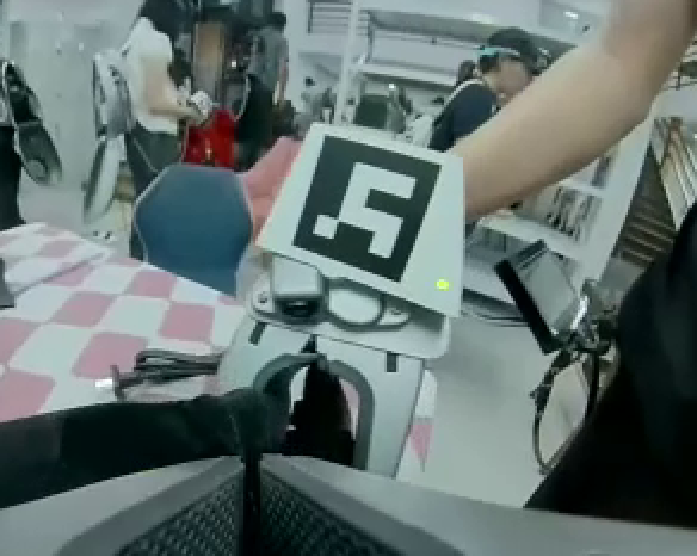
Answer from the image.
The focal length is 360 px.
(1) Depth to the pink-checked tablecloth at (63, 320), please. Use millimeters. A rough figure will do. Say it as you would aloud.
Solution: three hundred forty-eight millimetres
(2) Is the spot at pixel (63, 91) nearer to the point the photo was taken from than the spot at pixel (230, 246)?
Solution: no
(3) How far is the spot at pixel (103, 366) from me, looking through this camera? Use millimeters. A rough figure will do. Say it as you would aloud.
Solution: three hundred eleven millimetres
